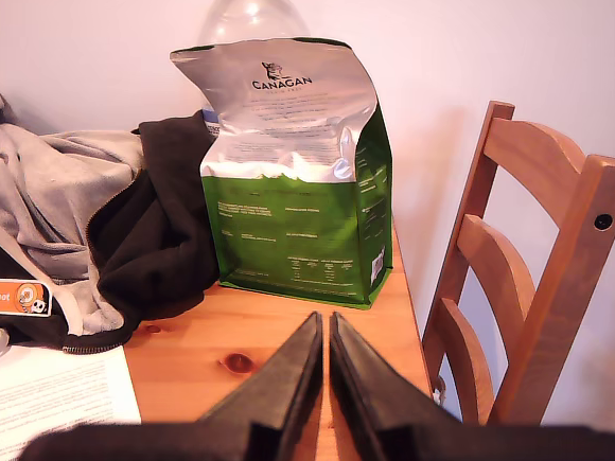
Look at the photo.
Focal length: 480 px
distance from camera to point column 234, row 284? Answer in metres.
0.534 m from the camera.
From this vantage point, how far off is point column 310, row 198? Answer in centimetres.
Maybe 45.2 cm.
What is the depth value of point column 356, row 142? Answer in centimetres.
42.5 cm from the camera.
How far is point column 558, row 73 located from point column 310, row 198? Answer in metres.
roughly 0.429 m
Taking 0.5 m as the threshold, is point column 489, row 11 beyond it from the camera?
Yep.
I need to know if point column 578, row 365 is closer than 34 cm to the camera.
Nope.
